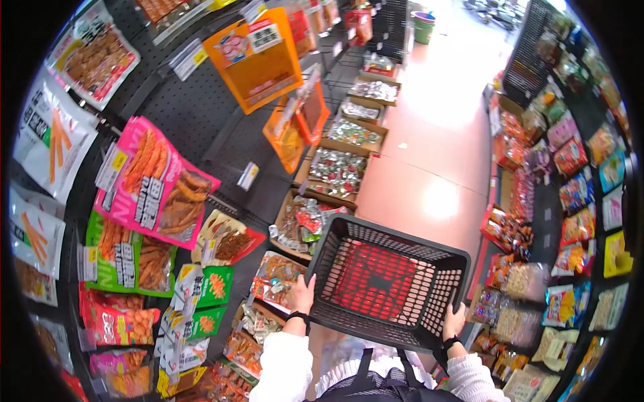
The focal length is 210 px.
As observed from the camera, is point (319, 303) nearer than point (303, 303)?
No

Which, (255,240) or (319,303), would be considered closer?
(255,240)

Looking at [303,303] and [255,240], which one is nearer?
[303,303]

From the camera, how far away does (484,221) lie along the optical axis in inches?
37.91

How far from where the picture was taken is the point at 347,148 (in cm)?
124.5

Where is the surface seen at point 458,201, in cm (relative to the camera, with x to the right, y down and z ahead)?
(97.9, -2.2, 127.1)

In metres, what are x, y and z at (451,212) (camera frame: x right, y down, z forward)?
(0.898, 0.057, 1.259)

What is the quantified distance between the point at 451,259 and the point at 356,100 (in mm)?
1227

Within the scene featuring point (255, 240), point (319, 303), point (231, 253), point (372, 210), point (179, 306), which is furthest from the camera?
point (372, 210)

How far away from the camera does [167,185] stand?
29.5cm

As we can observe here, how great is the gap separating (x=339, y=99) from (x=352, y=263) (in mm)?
1118

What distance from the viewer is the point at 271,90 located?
1.630 feet

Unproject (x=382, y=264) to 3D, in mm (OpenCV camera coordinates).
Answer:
(234, 242, 785)

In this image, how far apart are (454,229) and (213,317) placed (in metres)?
1.437

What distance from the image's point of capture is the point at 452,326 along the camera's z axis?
0.431 m

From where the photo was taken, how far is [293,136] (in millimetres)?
685

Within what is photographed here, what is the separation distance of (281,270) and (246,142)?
700mm

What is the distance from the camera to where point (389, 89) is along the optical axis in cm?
137.1

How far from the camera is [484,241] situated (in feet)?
3.282

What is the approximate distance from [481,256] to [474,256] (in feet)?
0.327

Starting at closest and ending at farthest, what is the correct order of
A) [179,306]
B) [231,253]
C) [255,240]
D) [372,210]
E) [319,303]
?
[179,306] → [231,253] → [255,240] → [319,303] → [372,210]

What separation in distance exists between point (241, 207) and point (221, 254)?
26.1 centimetres

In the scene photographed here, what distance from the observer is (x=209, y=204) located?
64.5 centimetres
